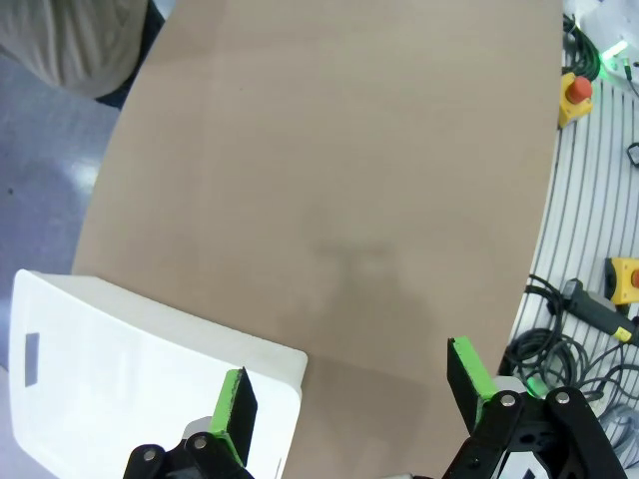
From where this photo was taken, how far away is the bin at 131,370? [cm] Answer in a sentence.
The bin at 131,370 sits 39.2 cm from the camera.
From where this photo was taken, how far away is pixel 239,432? [cm] Answer in a sentence.
Pixel 239,432 sits 10.6 cm from the camera.
From where this photo was taken, how far away is pixel 25,88? [cm] Answer in a sentence.
Pixel 25,88 sits 155.3 cm from the camera.
From where this photo was taken, how far away is pixel 71,31? [cm] Answer in a sentence.
Pixel 71,31 sits 38.3 cm from the camera.
From where this photo was taken, how far away is pixel 138,239? [cm] Answer in a sentence.
Pixel 138,239 sits 44.7 cm from the camera.
